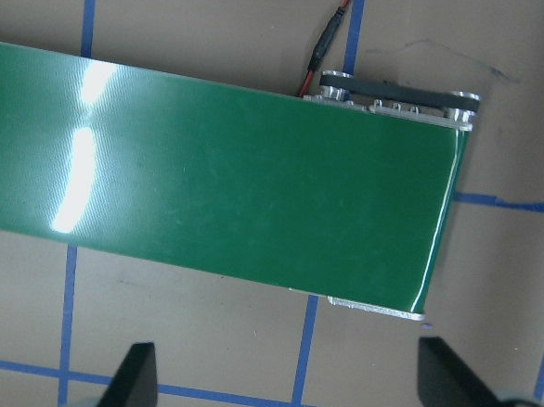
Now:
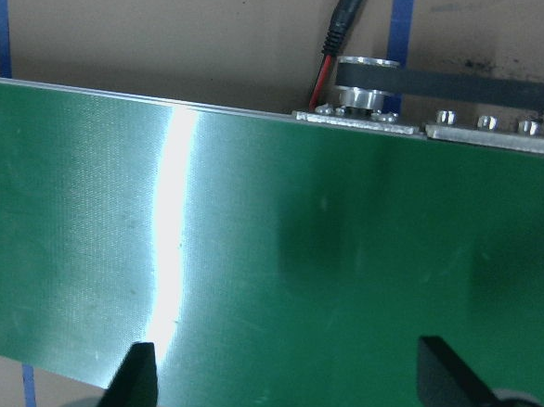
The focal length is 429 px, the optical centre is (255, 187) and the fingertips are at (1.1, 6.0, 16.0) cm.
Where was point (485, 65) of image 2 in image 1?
[393, 83]
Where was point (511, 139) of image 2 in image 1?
[408, 113]
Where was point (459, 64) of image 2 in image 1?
[380, 81]
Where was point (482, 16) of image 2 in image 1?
[391, 57]
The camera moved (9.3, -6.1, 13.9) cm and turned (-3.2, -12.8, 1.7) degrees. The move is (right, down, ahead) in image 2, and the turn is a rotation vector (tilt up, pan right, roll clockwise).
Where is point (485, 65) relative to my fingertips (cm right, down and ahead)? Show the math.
In image 1: (393, 83)
Lens distortion: small
Without the rotation = (393, 83) rotated by (3.2, 12.8, -1.7) degrees = (508, 38)
Shift in y = 38 - 65 = -27 px
Pixels from centre = 38 - 187 = -149 px
Depth = (focal length * move down - pixels from centre * move ahead) / shift = (429 * (-6.1) - (-149) * 13.9) / (-27) = (-2616.9 - (-2071.1)) / (-27) = -545.8 / (-27) = 20.2 cm
Right of the camera = (x - centre x) * depth / focal length = (485 - 255) * 20.2 / 429 = 10.8 cm
Down from the camera = (y - centre y) * depth / focal length = (65 - 187) * 20.2 / 429 = -5.7 cm
Offset = (right, down, depth) - fingertips = (10.8, -5.7, 20.2) - (1.1, 6.0, 16.0) = (9.7, -11.7, 4.2) cm
Between the fingers? no
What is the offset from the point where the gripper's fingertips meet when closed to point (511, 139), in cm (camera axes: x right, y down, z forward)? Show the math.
In image 1: (408, 113)
Lens distortion: small
Without the rotation = (408, 113) rotated by (3.2, 12.8, -1.7) degrees = (527, 71)
Shift in y = 71 - 139 = -68 px
Pixels from centre = 71 - 187 = -116 px
Depth = (focal length * move down - pixels from centre * move ahead) / shift = (429 * (-6.1) - (-116) * 13.9) / (-68) = (-2616.9 - (-1612.4)) / (-68) = -1004.5 / (-68) = 14.8 cm
Right of the camera = (x - centre x) * depth / focal length = (511 - 255) * 14.8 / 429 = 8.8 cm
Down from the camera = (y - centre y) * depth / focal length = (139 - 187) * 14.8 / 429 = -1.7 cm
Offset = (right, down, depth) - fingertips = (8.8, -1.7, 14.8) - (1.1, 6.0, 16.0) = (7.7, -7.7, -1.2) cm
Between the fingers? no
